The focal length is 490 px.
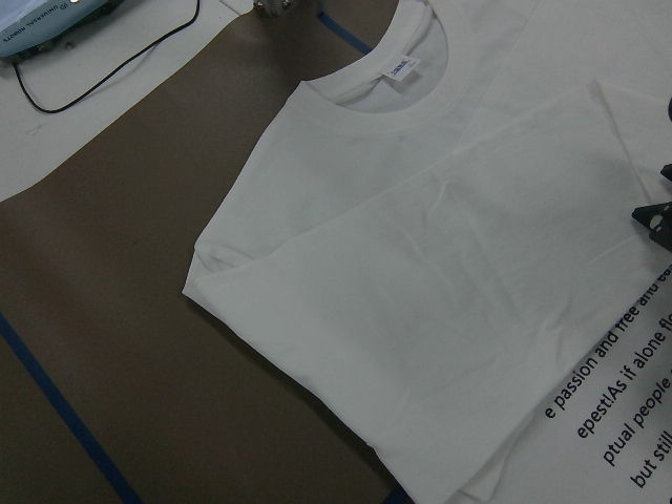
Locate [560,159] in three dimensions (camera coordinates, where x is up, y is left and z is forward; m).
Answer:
(0.079, -0.185, 0.405)

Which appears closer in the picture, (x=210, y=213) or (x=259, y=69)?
(x=210, y=213)

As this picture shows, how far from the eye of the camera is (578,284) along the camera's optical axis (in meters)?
0.36

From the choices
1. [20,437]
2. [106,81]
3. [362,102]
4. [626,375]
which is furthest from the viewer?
[106,81]

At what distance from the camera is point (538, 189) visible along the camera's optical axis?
15.61 inches

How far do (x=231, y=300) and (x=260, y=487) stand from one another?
137 millimetres

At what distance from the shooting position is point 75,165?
0.45 m

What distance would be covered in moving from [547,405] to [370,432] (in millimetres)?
123

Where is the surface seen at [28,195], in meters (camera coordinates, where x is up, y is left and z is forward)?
(0.053, 0.277, 0.438)

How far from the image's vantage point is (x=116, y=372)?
373 mm

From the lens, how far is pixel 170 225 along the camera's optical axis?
415mm

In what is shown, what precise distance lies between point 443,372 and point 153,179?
295mm

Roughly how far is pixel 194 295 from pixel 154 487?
0.459 feet

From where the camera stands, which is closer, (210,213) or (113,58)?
(210,213)

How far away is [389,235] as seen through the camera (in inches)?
15.48

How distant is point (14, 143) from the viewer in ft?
1.94

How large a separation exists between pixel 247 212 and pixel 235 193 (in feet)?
0.07

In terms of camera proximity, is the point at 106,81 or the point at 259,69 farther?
the point at 106,81

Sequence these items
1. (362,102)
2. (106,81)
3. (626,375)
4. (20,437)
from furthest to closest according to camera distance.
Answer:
(106,81), (362,102), (20,437), (626,375)

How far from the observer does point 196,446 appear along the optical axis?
1.141 ft

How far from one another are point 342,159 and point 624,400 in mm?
280

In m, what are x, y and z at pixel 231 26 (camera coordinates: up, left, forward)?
(0.229, 0.105, 0.490)

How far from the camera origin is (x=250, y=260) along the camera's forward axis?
39.6 cm
